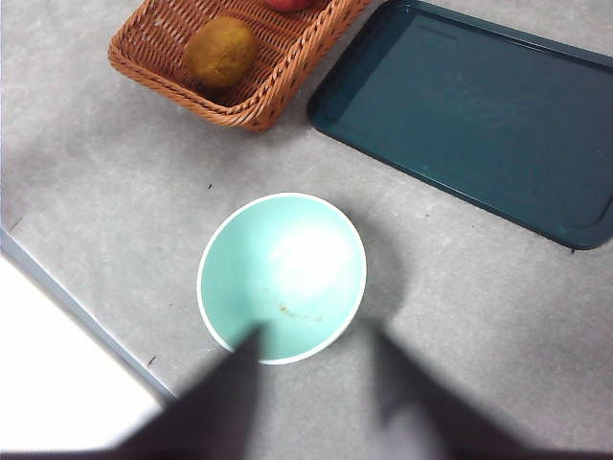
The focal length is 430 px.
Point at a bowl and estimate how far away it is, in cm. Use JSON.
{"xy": [283, 263], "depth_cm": 35.7}
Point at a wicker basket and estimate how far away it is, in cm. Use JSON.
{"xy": [146, 50], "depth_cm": 43.4}
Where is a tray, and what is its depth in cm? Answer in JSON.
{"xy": [492, 112], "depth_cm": 35.8}
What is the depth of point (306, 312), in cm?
33.5
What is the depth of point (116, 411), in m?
0.34
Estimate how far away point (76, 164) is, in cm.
45.0
